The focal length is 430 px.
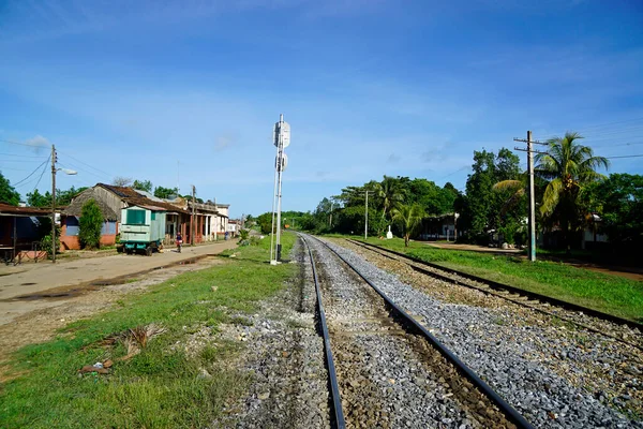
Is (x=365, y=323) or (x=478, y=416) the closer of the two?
(x=478, y=416)

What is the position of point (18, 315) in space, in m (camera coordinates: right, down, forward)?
(-6.42, 2.15, 9.18)

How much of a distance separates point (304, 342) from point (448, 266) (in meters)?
13.8

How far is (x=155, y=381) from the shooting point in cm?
493

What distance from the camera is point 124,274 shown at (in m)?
17.0

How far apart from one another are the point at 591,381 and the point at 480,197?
136ft

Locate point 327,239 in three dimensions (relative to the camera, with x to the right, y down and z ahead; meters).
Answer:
(0.73, 3.11, 53.41)

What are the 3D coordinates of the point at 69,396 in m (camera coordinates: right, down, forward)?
(-2.63, 1.89, 4.51)

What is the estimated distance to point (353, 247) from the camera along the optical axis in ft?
119

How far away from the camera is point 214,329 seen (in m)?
7.05

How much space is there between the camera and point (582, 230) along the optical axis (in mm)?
26984

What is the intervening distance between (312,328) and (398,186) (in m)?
60.8

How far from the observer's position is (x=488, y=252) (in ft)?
101

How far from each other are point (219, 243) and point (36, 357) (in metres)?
38.4

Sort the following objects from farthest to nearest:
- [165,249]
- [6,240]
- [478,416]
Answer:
[165,249] → [6,240] → [478,416]

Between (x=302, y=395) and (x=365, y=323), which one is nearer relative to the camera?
(x=302, y=395)

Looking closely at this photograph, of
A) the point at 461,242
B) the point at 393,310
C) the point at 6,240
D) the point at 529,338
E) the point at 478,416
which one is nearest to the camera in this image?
the point at 478,416

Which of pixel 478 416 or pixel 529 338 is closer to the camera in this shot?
pixel 478 416

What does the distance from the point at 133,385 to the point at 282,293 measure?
7.11 m

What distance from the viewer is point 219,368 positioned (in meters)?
5.52

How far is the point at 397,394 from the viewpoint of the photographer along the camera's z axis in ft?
15.6

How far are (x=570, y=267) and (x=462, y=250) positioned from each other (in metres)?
14.3

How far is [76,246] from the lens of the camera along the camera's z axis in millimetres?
30641
